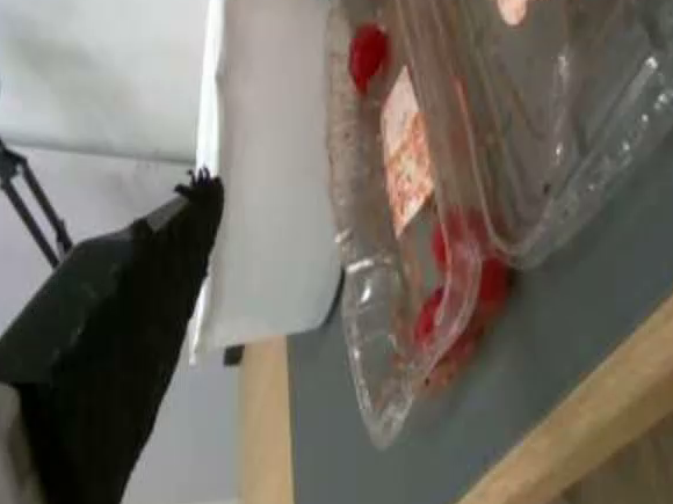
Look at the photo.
Does the camera see the tray seen at x=551, y=34 at a greater distance than the point at x=49, y=140? no
The point at x=66, y=216 and the point at x=362, y=94: which is further from the camera? I'd go with the point at x=66, y=216.
the depth at the point at x=166, y=489, in centimeters? It's roughly 111 cm from the lens.
Please report the distance between the lens and the point at x=103, y=210. (in centimeters) The depth is 112 cm.
Find the distance between the point at x=407, y=204 and the camera. (in centimeters) Roughly 25 cm from the viewpoint.
